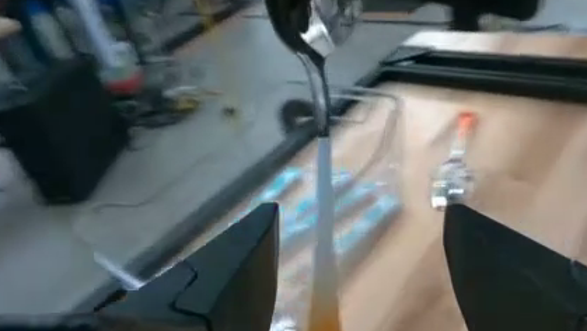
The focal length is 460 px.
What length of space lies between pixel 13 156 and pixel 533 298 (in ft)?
8.44

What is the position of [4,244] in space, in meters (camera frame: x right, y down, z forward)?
(-1.354, 0.370, 2.228)

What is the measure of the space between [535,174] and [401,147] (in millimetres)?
145

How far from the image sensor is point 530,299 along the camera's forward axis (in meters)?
0.07

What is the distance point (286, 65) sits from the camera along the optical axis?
3.21 metres

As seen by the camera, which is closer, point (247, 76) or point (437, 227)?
point (437, 227)

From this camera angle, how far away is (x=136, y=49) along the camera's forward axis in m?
3.53

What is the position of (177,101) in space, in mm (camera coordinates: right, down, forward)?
(-772, -429, 3070)

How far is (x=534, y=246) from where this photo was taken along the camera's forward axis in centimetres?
8.0

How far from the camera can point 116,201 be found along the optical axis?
230.4 centimetres

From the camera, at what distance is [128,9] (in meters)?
3.42

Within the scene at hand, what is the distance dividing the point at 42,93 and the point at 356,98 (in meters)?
2.00

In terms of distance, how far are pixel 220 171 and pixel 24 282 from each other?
0.93 m

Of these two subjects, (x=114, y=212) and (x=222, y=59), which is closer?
(x=114, y=212)

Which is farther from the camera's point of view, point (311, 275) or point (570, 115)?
point (570, 115)

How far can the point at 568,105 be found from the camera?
49.0 centimetres

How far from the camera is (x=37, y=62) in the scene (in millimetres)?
2646

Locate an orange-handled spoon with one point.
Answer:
[321,180]
